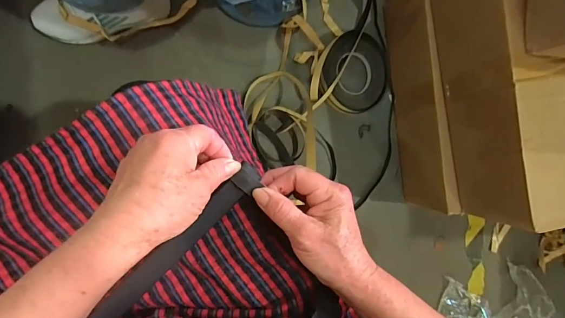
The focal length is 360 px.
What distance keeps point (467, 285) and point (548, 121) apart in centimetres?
50.4

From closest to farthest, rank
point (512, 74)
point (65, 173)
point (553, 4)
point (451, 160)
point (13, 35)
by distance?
point (65, 173), point (553, 4), point (512, 74), point (451, 160), point (13, 35)

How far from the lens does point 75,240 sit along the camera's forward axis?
0.681ft

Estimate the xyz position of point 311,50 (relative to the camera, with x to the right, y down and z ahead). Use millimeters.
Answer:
(61, -227, 748)

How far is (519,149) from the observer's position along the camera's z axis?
480mm

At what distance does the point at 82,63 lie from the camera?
0.715 metres

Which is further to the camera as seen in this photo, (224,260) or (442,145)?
(442,145)

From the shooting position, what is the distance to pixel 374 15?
774mm

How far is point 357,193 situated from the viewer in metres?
0.782

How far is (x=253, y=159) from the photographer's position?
1.328 ft

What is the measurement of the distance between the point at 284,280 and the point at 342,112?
50.4 cm

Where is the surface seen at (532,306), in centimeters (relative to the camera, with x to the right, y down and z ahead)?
(59.1, 34.8, 84.4)

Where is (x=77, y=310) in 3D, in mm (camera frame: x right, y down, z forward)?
(-112, 83, 196)

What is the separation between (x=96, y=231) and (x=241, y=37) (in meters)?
0.616

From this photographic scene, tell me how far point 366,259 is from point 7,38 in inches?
31.13

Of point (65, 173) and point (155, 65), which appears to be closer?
point (65, 173)

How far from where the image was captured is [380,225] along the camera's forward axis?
78.9 centimetres

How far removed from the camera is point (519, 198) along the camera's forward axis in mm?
490

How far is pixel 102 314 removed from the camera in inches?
12.21

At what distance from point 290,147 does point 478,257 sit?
51.7 centimetres

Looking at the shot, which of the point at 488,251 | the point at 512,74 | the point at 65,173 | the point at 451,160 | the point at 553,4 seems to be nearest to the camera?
the point at 65,173

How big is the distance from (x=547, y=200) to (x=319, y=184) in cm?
37.4

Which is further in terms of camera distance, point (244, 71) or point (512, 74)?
point (244, 71)
